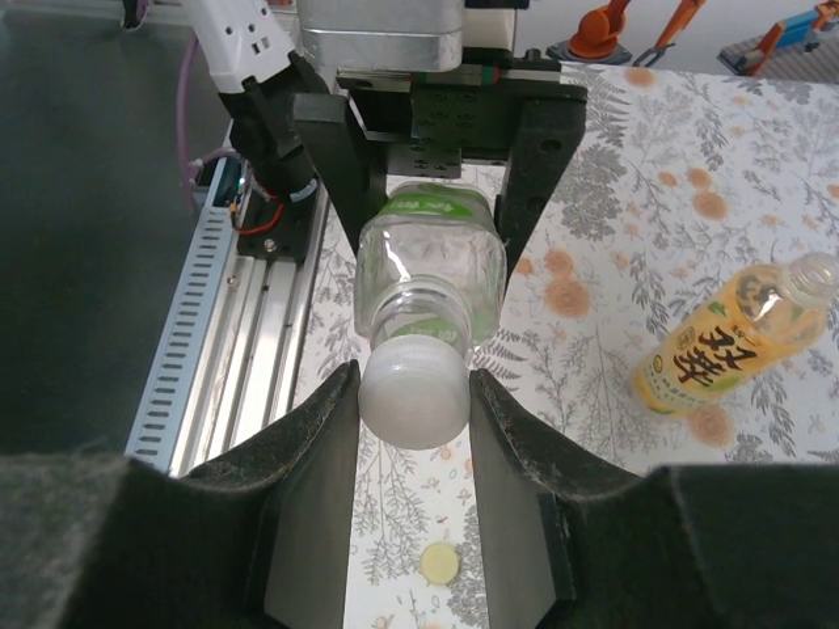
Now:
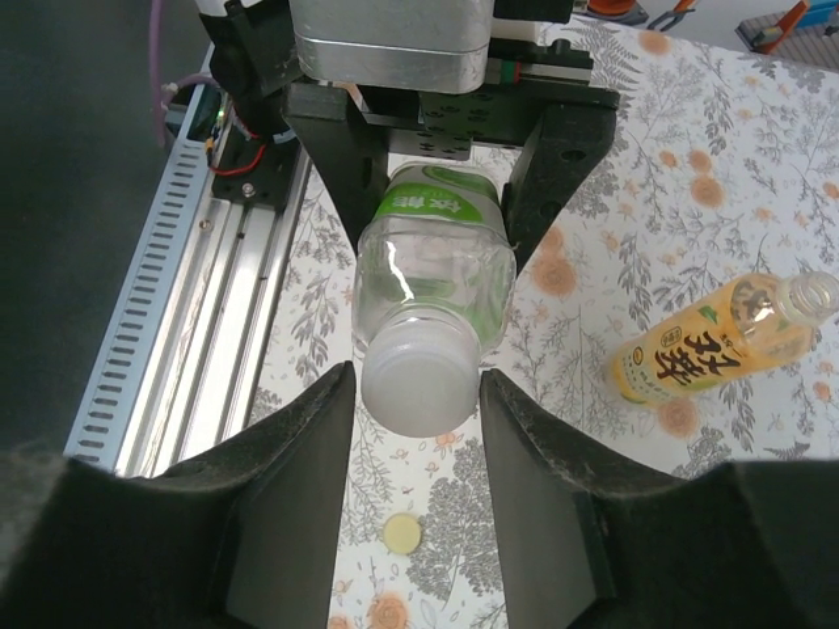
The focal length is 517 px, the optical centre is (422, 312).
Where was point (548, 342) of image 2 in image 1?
[569, 362]
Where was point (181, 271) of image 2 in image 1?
[212, 325]
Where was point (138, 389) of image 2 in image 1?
[176, 438]
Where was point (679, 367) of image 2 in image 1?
[698, 367]
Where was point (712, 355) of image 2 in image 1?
[727, 349]
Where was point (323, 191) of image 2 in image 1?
[338, 238]
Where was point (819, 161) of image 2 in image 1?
[820, 166]
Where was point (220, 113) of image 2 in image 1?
[241, 180]
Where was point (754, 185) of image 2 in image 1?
[757, 194]
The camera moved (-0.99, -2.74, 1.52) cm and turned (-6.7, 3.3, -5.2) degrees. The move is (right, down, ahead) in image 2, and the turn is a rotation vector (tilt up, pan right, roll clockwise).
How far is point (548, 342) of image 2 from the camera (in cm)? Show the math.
In image 1: (569, 362)
Lens distortion: small
With the camera's turn undone = (569, 362) rotated by (6.7, -3.3, 5.2) degrees = (534, 313)
Disparity in y = 313 - 342 = -29 px
Pixels from centre = 313 - 312 = 1 px
Depth = (focal length · move down - pixels from centre · move ahead) / disparity = (517 · (-2.74) - 1 · 1.52) / (-29) = (-1416.58 - 1.52) / (-29) = -1418.1 / (-29) = 48.9 cm
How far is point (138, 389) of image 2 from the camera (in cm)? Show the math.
In image 1: (176, 438)
Lens distortion: small
With the camera's turn undone = (176, 438) rotated by (6.7, -3.3, 5.2) degrees = (136, 354)
Disparity in y = 354 - 389 = -35 px
Pixels from centre = 354 - 312 = 42 px
Depth = (focal length · move down - pixels from centre · move ahead) / disparity = (517 · (-2.74) - 42 · 1.52) / (-35) = (-1416.58 - 63.84) / (-35) = -1480.42 / (-35) = 42.3 cm
